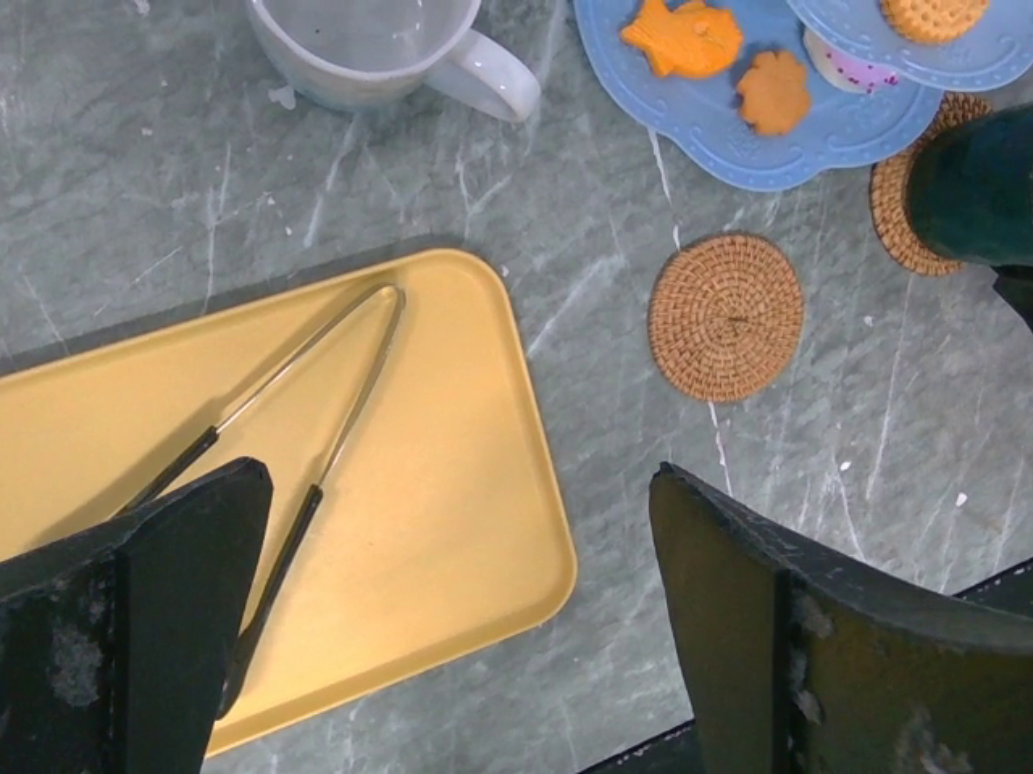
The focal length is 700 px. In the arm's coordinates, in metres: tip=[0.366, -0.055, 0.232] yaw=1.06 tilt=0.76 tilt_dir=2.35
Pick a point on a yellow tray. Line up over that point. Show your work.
Yellow tray: at (4, 463)
Going straight down, the gripper lands at: (367, 359)
Gap right in the picture ≈ -0.171 m
Gap up in the picture ≈ -0.045 m
Picture right, in the arm's axes = (cos(yaw), sin(yaw)) = (cos(1.06), sin(1.06)) = (0.489, 0.872)
Picture up, in the arm's axes = (-sin(yaw), cos(yaw)) = (-0.872, 0.489)
Move = gap right × picture right + gap up × picture up = -0.171 × (0.489, 0.872) + (-0.045) × (-0.872, 0.489) = (-0.044, -0.171) m
Target = tip + move = (0.366, -0.055) + (-0.044, -0.171) = (0.322, -0.226) m
Distance to move = √((-0.044)² + (-0.171)²) = 0.177 m
Lined up before the move (within 0.02 m)? 0.177 ≥ 0.02, so no
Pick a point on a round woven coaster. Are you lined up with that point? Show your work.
Round woven coaster: at (725, 313)
Going straight down, the gripper lands at: (367, 359)
Gap right in the picture ≈ 0.204 m
Gap up in the picture ≈ 0.023 m
Picture right, in the arm's axes = (cos(yaw), sin(yaw)) = (cos(1.06), sin(1.06)) = (0.489, 0.872)
Picture up, in the arm's axes = (-sin(yaw), cos(yaw)) = (-0.872, 0.489)
Move = gap right × picture right + gap up × picture up = 0.204 × (0.489, 0.872) + 0.023 × (-0.872, 0.489) = (0.080, 0.189) m
Target = tip + move = (0.366, -0.055) + (0.080, 0.189) = (0.446, 0.134) m
Distance to move = √(0.080² + 0.189²) = 0.205 m
Lined up (within 0.02 m)? 0.205 ≥ 0.02, so no
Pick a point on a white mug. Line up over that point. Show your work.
White mug: at (355, 49)
Going straight down, the gripper lands at: (367, 359)
Gap right in the picture ≈ -0.003 m
Gap up in the picture ≈ 0.148 m
Picture right, in the arm's axes = (cos(yaw), sin(yaw)) = (cos(1.06), sin(1.06)) = (0.489, 0.872)
Picture up, in the arm's axes = (-sin(yaw), cos(yaw)) = (-0.872, 0.489)
Move = gap right × picture right + gap up × picture up = -0.003 × (0.489, 0.872) + 0.148 × (-0.872, 0.489) = (-0.131, 0.070) m
Target = tip + move = (0.366, -0.055) + (-0.131, 0.070) = (0.235, 0.015) m
Distance to move = √((-0.131)² + 0.070²) = 0.149 m
Lined up before the move (within 0.02 m)? 0.149 ≥ 0.02, so no
